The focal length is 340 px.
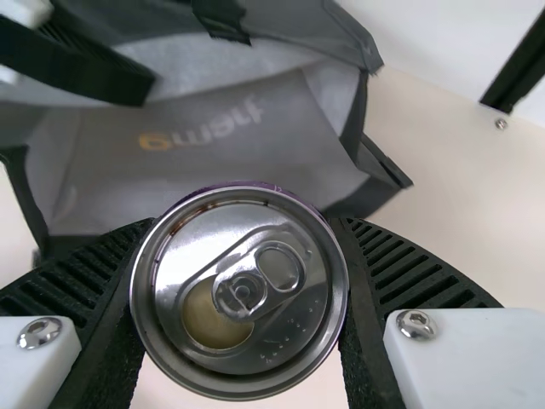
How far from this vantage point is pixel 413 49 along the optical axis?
42.3 cm

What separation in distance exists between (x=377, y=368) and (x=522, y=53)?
42.5 cm

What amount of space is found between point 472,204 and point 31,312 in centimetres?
42.1

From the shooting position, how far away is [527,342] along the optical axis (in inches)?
2.34

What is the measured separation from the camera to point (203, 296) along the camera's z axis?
3.28 inches

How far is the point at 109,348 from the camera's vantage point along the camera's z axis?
0.227ft

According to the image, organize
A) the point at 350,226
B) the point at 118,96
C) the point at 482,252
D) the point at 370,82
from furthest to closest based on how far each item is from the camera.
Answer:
the point at 370,82 > the point at 482,252 > the point at 118,96 > the point at 350,226

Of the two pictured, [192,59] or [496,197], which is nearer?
[192,59]

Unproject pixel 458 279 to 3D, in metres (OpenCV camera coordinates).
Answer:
(0.044, 0.018, 0.079)

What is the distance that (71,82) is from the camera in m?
0.175

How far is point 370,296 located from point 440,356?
0.023 meters

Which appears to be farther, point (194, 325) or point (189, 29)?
point (189, 29)

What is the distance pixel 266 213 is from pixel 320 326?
0.032 meters

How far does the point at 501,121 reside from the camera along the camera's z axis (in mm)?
423

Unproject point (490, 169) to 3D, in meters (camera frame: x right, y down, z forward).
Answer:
(0.262, -0.042, 0.398)

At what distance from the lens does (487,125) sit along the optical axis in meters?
0.422

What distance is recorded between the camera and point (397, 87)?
45.6 centimetres

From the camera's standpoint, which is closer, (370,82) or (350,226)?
(350,226)

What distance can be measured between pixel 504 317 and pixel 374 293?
0.026 m

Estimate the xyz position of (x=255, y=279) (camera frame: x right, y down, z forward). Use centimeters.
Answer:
(-0.4, 1.8, 8.2)

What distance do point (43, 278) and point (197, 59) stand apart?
185mm

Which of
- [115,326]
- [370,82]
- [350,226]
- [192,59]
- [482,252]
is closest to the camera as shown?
[115,326]

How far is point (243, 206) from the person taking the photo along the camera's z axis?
0.086 m
